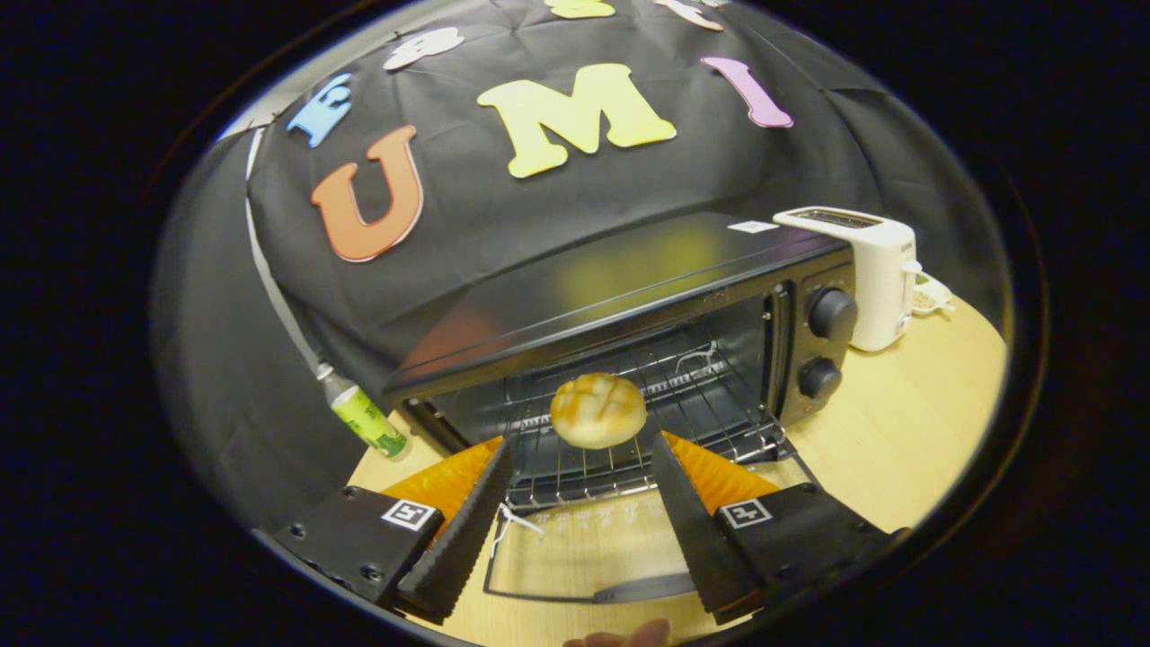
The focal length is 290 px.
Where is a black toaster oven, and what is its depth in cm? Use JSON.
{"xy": [696, 304], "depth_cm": 13.3}
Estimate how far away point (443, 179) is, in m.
0.443
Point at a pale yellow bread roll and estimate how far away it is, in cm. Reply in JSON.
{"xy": [597, 403], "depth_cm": 20.1}
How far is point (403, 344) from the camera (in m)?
0.550
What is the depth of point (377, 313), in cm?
51.7
